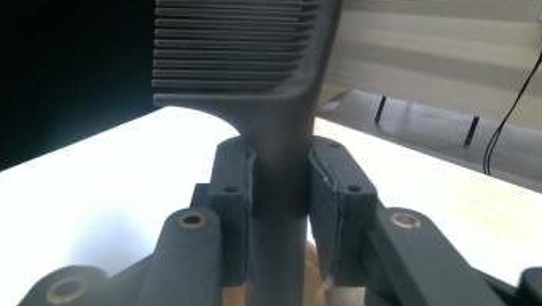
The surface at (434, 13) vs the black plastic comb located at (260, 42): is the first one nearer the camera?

No.

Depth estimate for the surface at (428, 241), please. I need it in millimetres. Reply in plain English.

Roughly 65mm from the viewpoint.

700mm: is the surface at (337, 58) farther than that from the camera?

Yes.

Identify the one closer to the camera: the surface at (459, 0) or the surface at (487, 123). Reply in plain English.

The surface at (459, 0).

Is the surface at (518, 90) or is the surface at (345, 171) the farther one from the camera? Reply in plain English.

The surface at (518, 90) is the more distant one.

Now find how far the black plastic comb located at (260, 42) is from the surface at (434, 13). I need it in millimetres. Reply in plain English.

roughly 1355mm

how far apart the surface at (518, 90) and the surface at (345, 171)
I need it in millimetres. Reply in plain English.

Estimated: 1343mm.

